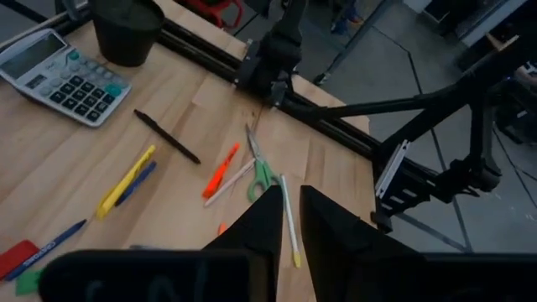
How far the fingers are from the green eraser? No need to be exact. 343mm.
